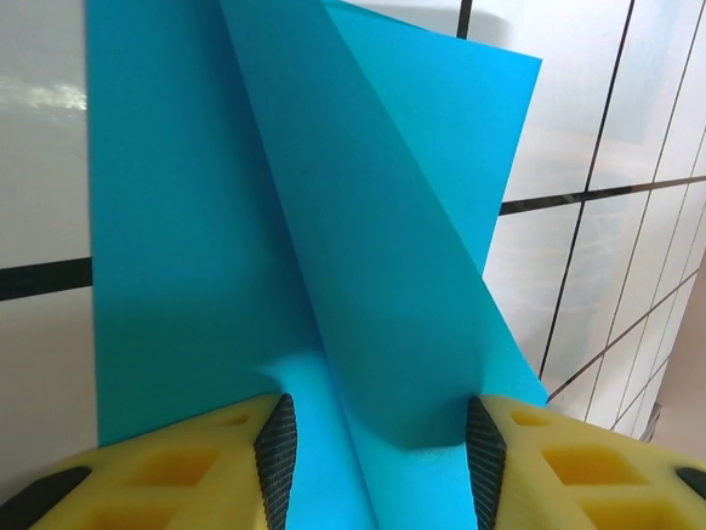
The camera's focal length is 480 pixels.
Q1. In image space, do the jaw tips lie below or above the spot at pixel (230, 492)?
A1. above

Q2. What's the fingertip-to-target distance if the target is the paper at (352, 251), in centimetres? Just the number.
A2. 3.7

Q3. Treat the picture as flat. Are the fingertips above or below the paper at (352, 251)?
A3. below

